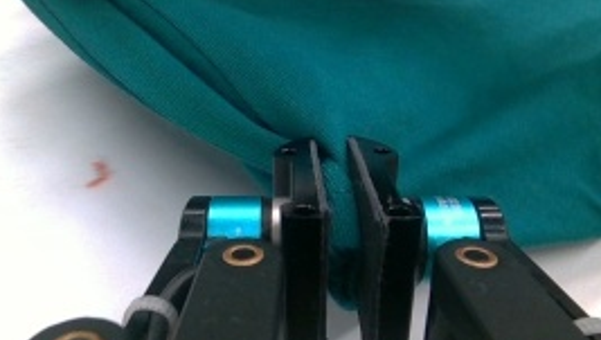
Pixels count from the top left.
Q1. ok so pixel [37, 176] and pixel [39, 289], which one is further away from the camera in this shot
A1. pixel [37, 176]

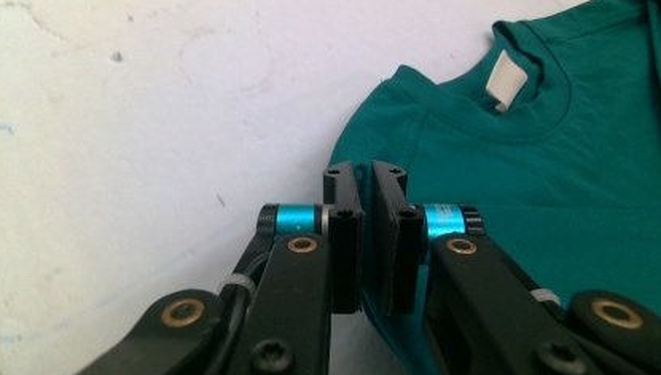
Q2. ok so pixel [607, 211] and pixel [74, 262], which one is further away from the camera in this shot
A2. pixel [607, 211]

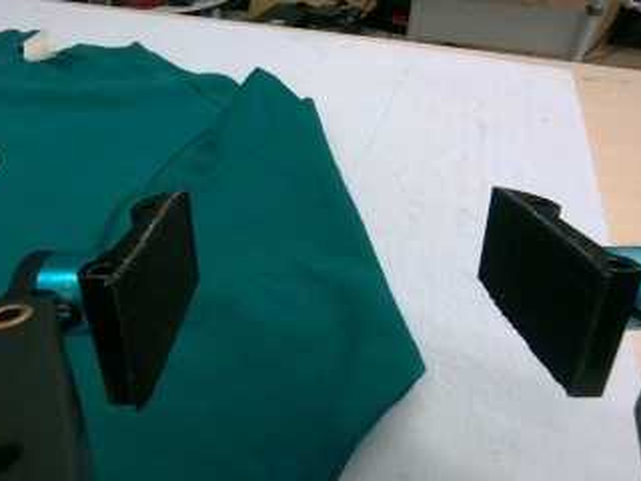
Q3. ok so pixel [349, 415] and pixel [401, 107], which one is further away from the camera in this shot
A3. pixel [401, 107]

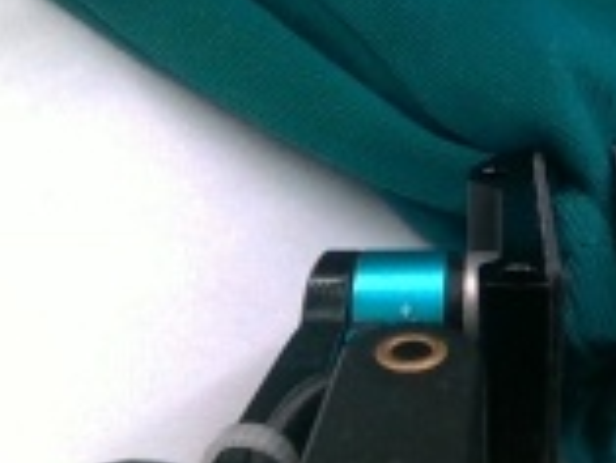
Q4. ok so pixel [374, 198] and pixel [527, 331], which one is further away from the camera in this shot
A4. pixel [374, 198]

